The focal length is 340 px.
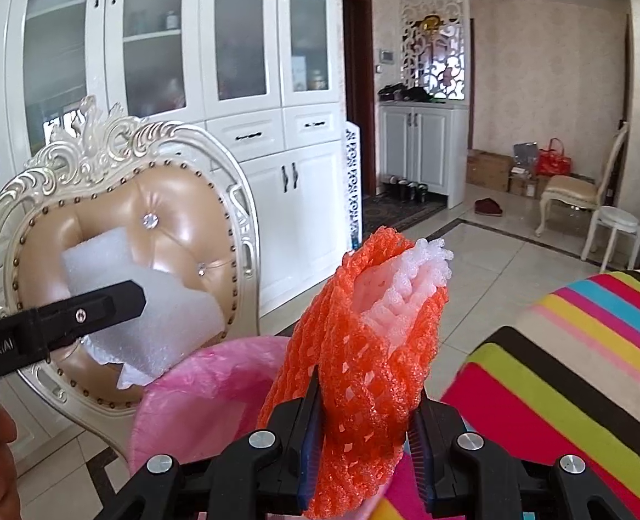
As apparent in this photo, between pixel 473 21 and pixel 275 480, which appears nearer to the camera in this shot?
pixel 275 480

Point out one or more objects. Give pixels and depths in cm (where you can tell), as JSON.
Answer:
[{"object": "orange foam net", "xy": [367, 349]}, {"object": "worktop", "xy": [636, 371], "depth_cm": 26.4}]

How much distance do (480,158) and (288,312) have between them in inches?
118.76

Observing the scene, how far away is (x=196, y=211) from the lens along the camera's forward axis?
0.568 metres

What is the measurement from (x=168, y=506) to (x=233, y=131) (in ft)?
4.691

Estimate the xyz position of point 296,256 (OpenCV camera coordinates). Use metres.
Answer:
(-0.126, -0.020, 1.803)

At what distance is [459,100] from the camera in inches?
107.80

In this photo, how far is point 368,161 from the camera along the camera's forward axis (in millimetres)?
3222

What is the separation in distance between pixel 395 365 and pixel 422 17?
142.84 inches

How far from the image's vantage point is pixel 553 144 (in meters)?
2.986

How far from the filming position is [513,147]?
11.084 feet

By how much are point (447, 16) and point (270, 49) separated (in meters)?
2.249

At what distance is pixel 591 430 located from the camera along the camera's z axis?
0.727 ft

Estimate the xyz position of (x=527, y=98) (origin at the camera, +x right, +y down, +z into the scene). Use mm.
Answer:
(2258, -1929, 3012)

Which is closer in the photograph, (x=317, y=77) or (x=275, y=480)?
(x=275, y=480)

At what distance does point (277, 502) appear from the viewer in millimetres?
60

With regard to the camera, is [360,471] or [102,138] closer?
[360,471]

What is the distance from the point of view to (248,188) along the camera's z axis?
639mm
